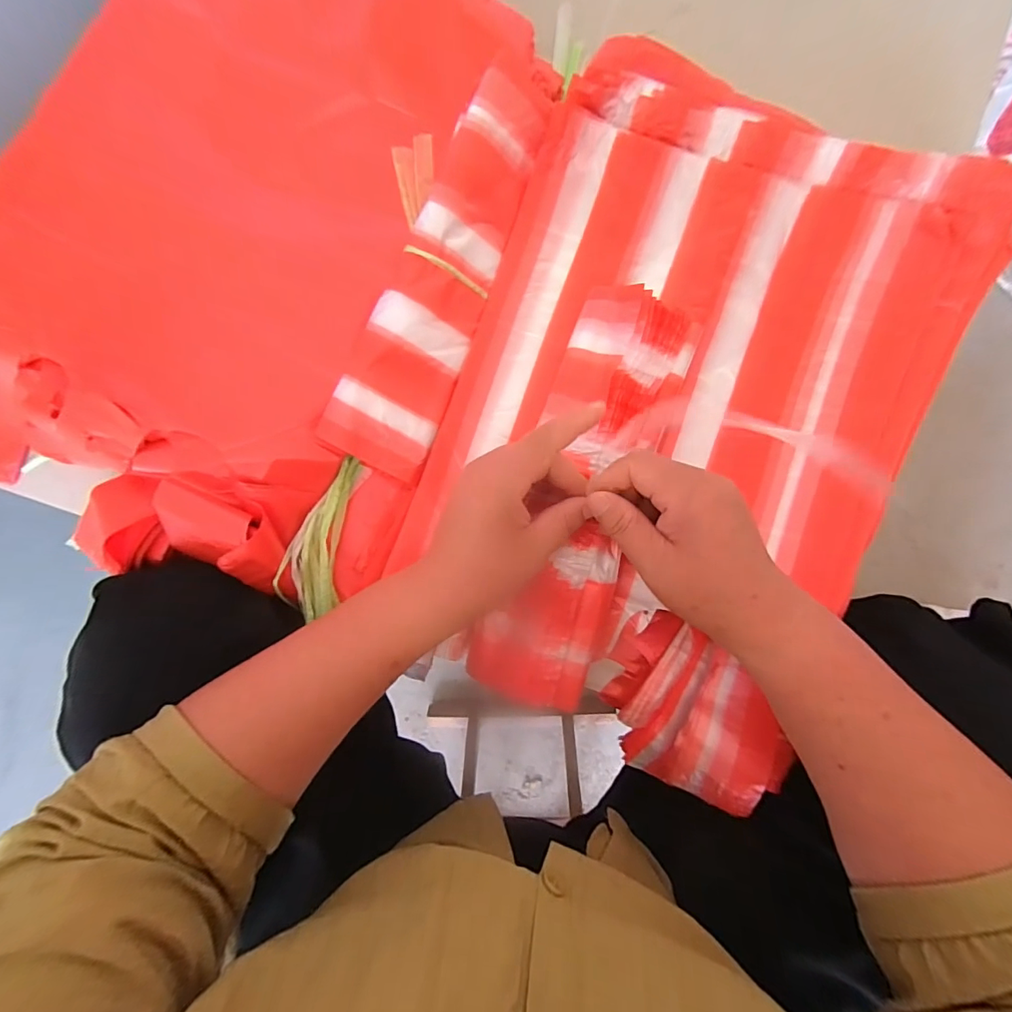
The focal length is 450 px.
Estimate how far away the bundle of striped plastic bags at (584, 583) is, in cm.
32.3
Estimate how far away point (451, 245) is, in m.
0.333
